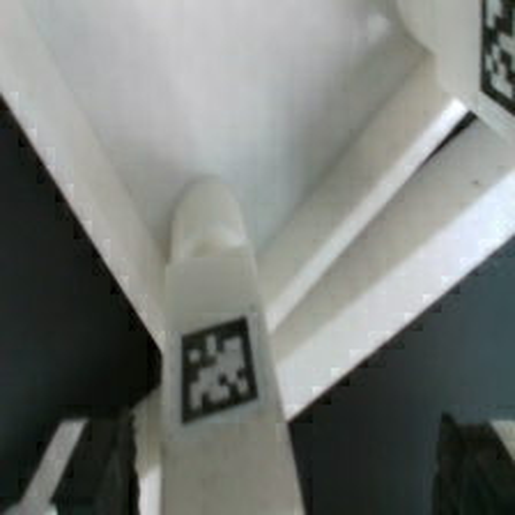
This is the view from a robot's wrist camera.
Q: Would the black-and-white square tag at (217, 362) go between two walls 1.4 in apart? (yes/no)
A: yes
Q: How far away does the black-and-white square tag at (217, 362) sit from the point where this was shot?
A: The distance between the lens and the black-and-white square tag at (217, 362) is 4.0 in.
